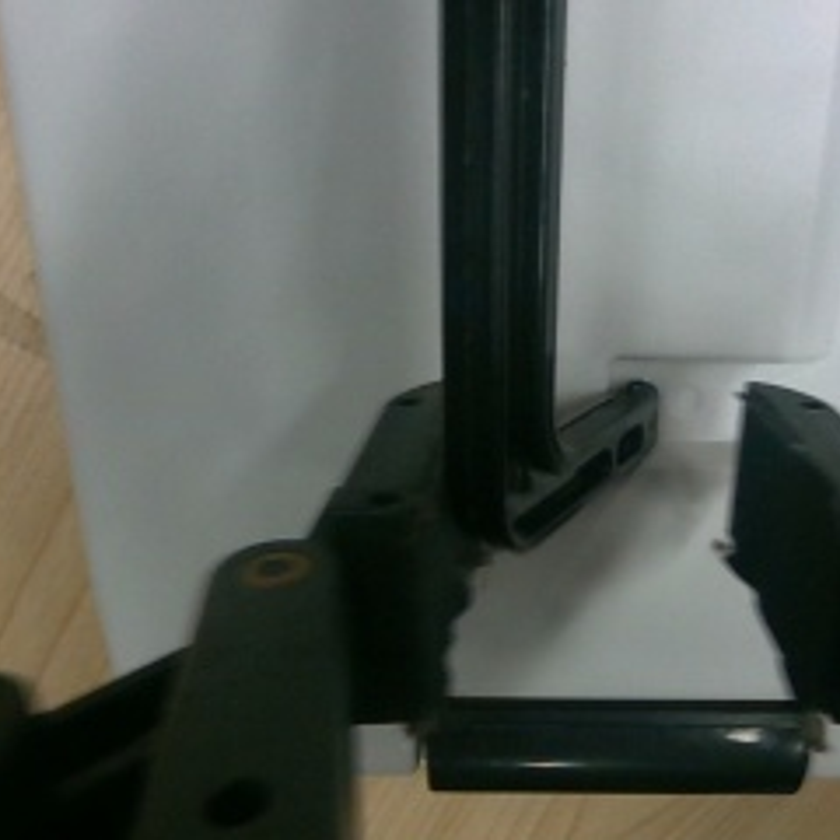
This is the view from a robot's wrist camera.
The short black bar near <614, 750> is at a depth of 13.1cm.
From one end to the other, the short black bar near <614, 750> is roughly 6.4cm.
